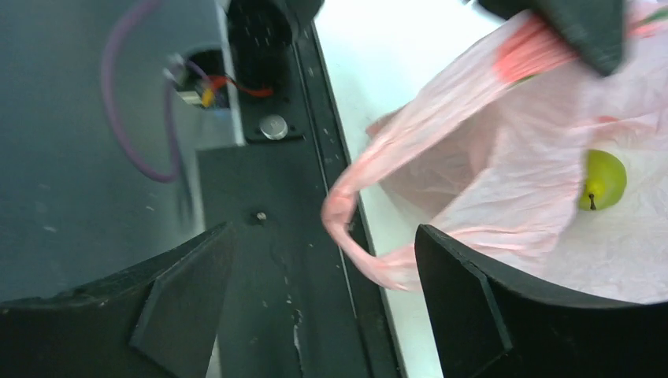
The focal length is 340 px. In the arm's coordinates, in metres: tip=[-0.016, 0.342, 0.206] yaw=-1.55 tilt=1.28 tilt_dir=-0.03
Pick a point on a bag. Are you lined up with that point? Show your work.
Bag: pixel (506, 138)
Spot straight below the gripper: (291, 287)
Error right in the image ≈ 0.103 m
Error up in the image ≈ 0.059 m
Image right, in the arm's axes = (cos(yaw), sin(yaw)) = (cos(-1.55), sin(-1.55)) = (0.021, -1.000)
Image up, in the arm's axes = (-sin(yaw), cos(yaw)) = (1.000, 0.021)
Move = error right × image right + error up × image up = 0.103 × (0.021, -1.000) + 0.059 × (1.000, 0.021) = (0.061, -0.102) m
Target = tip + move = (-0.016, 0.342) + (0.061, -0.102) = (0.045, 0.240) m
Length of the move = √(0.061² + (-0.102)²) = 0.119 m
Lined up (within 0.02 m)? 0.119 ≥ 0.02, so no
